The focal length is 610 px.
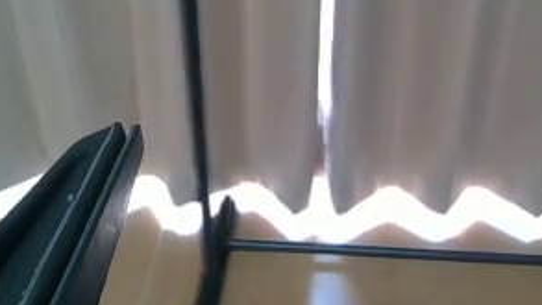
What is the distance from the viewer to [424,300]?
3.032 feet

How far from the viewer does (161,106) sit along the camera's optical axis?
1.019m

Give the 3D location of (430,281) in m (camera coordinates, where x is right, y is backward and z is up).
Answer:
(0.257, -0.950, -0.208)

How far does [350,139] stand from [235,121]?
196 millimetres

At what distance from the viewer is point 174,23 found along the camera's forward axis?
0.878 metres

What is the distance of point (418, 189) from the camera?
1022 millimetres

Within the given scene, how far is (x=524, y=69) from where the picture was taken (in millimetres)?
878

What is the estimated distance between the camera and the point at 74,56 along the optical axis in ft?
3.130

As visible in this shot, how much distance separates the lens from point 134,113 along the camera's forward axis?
3.467 ft

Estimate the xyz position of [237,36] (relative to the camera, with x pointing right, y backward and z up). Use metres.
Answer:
(-0.049, -0.918, 0.178)

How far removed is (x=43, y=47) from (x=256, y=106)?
0.343 meters

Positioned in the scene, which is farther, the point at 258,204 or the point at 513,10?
the point at 258,204

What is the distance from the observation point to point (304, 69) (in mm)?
901

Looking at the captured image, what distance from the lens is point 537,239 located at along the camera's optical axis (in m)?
1.017

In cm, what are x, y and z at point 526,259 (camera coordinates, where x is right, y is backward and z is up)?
(42.9, -97.6, -18.0)

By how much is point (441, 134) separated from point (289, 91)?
9.90 inches

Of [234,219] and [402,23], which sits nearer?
[402,23]

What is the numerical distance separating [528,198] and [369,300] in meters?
0.335

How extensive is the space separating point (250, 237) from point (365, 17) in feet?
1.398

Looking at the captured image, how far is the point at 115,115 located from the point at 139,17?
19.3cm
